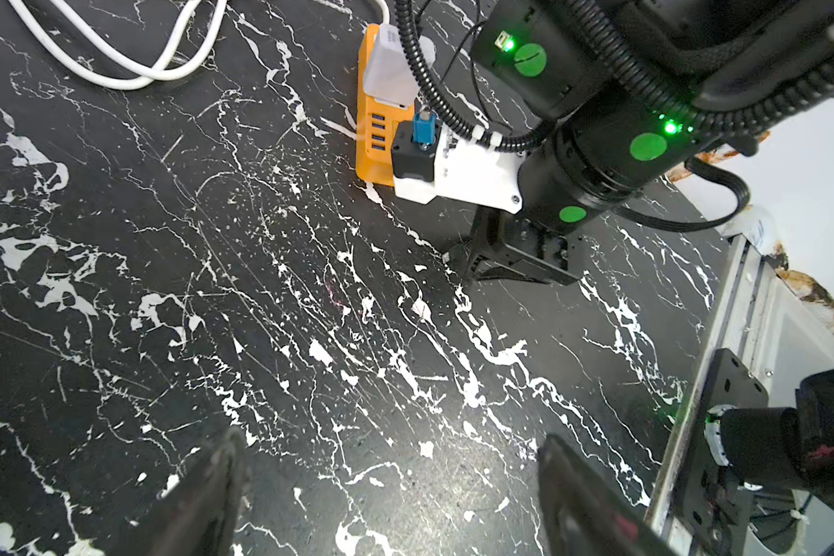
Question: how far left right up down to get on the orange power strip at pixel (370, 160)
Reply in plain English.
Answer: To center the orange power strip at pixel (370, 160) on the tool axis, the gripper moves 2.0 cm left and 0.1 cm up.

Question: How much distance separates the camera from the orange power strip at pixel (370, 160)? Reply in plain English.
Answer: Looking through the camera, the orange power strip at pixel (370, 160) is about 32.5 cm away.

